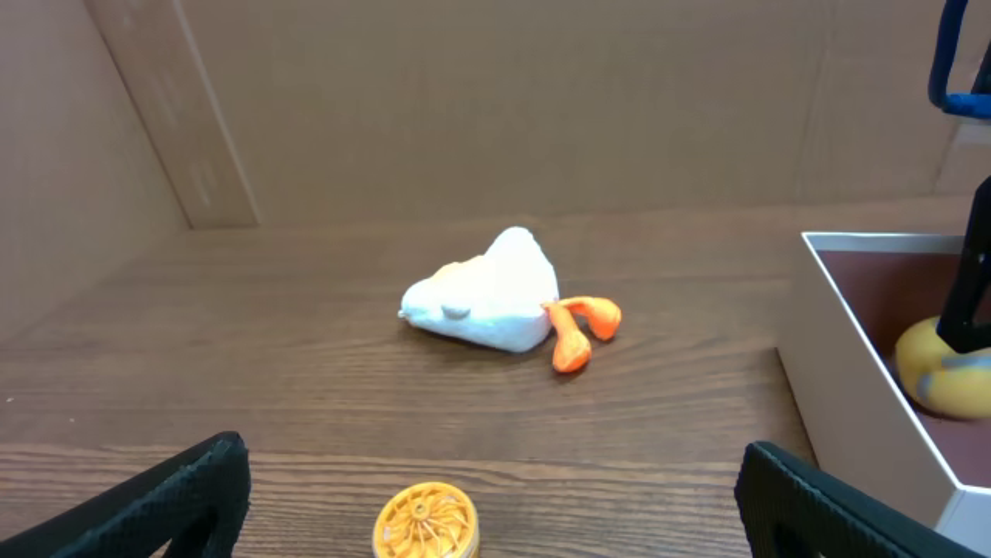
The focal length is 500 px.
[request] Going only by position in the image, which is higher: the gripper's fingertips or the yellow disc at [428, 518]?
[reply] the gripper's fingertips
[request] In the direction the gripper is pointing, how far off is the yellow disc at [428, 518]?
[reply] 9.9 cm
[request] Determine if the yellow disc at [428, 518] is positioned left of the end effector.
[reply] yes
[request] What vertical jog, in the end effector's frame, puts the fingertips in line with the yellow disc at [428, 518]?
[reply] 14.1 cm down
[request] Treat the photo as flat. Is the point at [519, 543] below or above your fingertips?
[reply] below
